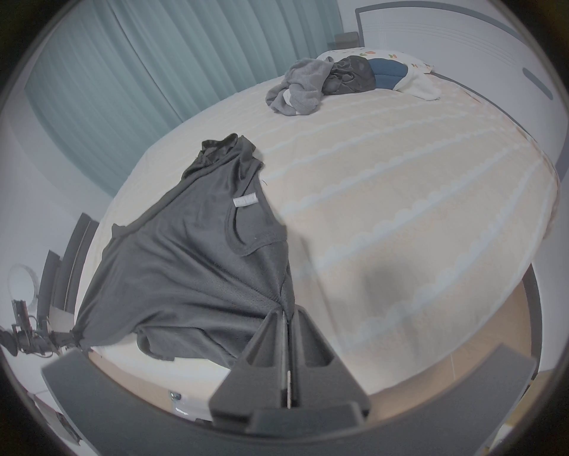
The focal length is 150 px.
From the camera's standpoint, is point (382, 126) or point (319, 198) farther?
point (382, 126)

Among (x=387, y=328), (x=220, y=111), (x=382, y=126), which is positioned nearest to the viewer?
(x=387, y=328)

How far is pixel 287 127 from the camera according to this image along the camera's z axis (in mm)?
299

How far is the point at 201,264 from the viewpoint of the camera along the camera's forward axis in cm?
16.4

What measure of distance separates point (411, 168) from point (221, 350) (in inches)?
12.52

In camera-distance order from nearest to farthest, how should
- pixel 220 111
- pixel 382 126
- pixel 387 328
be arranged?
pixel 387 328 < pixel 382 126 < pixel 220 111

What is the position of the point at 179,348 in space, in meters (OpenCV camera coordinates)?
(-0.127, 0.144, 0.133)

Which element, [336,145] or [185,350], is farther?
[336,145]

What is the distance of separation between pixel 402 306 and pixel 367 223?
3.44 inches

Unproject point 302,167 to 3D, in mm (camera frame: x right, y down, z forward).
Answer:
(27, -91, 221)

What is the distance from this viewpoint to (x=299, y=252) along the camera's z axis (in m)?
0.16

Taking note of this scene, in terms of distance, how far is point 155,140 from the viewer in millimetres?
1165

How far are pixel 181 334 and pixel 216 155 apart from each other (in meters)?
0.32

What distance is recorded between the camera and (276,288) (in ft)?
0.43

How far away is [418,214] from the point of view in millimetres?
137

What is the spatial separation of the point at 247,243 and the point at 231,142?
25.1cm

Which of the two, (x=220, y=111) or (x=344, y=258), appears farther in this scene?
(x=220, y=111)

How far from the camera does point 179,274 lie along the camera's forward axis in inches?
6.69

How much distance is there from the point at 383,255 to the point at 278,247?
0.10 m

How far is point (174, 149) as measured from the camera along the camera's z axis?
0.53m

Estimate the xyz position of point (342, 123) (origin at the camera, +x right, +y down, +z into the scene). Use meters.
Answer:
(0.115, -0.208, 0.258)

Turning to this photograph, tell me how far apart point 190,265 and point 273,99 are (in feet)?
1.69

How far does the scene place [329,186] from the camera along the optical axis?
0.624 ft
